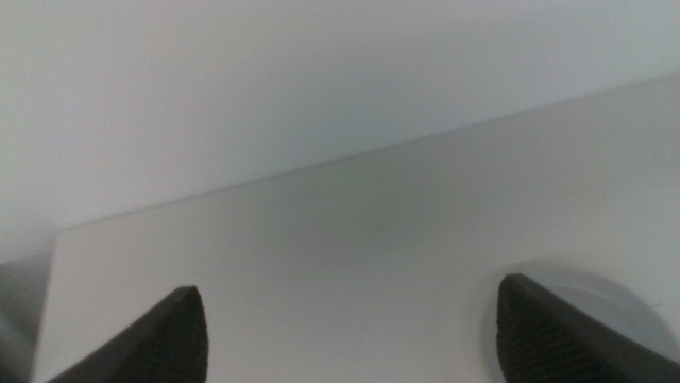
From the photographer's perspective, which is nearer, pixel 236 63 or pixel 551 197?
pixel 236 63

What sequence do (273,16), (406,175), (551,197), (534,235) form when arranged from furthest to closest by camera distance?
(406,175)
(551,197)
(534,235)
(273,16)

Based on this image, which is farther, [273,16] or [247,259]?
[247,259]

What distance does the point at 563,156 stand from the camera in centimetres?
68.3

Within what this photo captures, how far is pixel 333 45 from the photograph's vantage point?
57.7cm

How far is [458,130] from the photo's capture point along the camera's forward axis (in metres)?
0.740

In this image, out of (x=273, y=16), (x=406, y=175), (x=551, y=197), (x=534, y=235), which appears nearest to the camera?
(x=273, y=16)

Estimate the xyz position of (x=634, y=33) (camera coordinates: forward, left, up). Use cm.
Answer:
(69.1, -41.5, 23.0)

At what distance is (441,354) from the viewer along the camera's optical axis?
481 mm

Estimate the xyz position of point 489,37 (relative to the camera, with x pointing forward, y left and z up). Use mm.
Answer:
(627, -187, 203)

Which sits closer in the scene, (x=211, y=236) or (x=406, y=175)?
(x=211, y=236)

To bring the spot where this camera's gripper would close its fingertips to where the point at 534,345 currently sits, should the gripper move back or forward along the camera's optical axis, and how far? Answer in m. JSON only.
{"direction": "back", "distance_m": 0.020}

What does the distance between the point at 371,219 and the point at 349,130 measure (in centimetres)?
13.4

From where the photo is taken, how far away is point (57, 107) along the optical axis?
1.754ft

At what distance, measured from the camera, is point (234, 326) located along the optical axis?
1.714 ft

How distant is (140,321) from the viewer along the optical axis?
0.097m

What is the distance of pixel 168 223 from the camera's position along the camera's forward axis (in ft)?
2.112

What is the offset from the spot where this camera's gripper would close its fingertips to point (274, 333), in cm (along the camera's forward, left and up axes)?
(39.3, 7.9, -12.0)

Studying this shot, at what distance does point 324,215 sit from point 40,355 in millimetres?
350

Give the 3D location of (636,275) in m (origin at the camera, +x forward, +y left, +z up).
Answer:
(0.534, -0.322, -0.090)

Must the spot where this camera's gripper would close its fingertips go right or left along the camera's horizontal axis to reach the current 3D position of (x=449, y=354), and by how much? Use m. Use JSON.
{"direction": "right", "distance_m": 0.100}

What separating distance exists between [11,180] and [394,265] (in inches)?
18.41

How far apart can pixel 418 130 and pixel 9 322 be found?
0.660 meters

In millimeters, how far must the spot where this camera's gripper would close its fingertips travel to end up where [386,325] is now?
408

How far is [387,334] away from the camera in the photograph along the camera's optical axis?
0.501 meters

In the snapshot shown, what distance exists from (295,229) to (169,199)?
18.7cm

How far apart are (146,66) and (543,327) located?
53.4 cm
